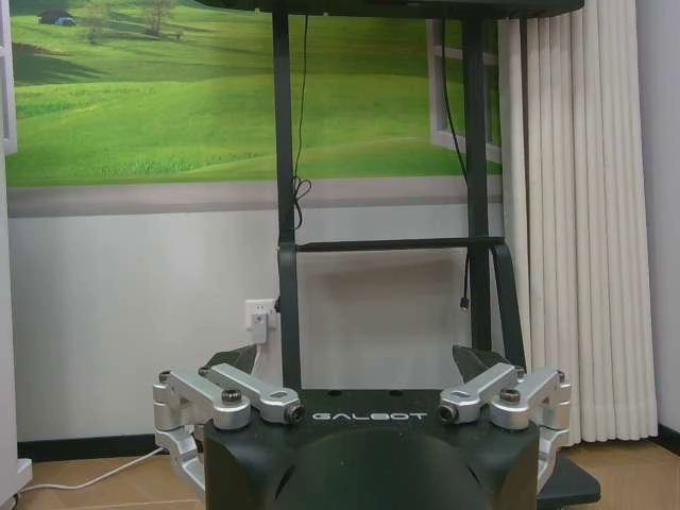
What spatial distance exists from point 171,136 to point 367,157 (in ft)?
1.844

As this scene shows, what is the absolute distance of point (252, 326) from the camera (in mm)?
1180

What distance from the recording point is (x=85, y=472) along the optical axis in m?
1.100

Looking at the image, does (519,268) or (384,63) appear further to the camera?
(384,63)

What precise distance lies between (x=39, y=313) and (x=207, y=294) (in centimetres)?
47.0

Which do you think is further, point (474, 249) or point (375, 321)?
point (375, 321)

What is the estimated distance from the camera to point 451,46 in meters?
1.228

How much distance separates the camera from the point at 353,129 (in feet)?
3.983

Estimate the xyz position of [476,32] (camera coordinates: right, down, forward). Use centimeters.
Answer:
(38.3, -61.0, 111.0)

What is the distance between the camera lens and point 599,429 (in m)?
1.122

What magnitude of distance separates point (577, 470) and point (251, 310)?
2.874 ft

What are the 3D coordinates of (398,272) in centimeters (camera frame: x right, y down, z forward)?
(19.1, 4.1, 123.4)

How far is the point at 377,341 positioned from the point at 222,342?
45.2cm

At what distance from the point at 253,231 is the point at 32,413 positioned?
2.659 feet

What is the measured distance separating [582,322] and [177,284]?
44.48 inches

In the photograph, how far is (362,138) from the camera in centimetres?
121.7

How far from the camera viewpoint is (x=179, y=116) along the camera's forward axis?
3.862ft

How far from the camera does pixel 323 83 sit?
1204 mm

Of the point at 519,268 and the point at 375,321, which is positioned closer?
the point at 519,268

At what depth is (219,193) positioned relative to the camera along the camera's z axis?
1191 mm

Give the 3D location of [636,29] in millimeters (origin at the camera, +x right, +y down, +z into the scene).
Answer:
(842, -640, 1150)
